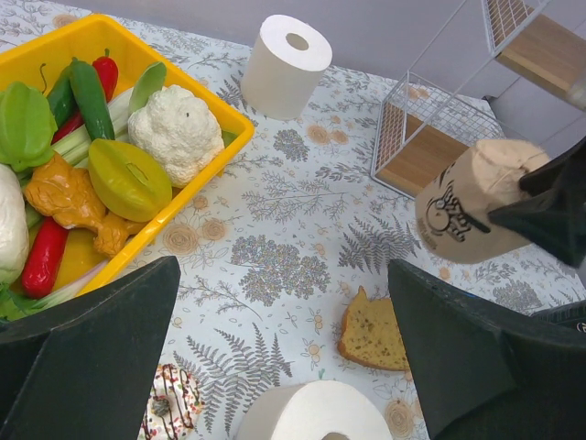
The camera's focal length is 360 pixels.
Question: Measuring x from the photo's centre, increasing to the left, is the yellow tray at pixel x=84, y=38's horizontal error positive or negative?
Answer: Positive.

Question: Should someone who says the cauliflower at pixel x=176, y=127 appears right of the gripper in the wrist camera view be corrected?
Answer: Yes.

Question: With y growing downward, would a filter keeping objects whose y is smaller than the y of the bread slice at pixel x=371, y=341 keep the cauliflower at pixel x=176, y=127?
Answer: Yes.

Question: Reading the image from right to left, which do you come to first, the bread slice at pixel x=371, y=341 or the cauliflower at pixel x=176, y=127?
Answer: The bread slice.

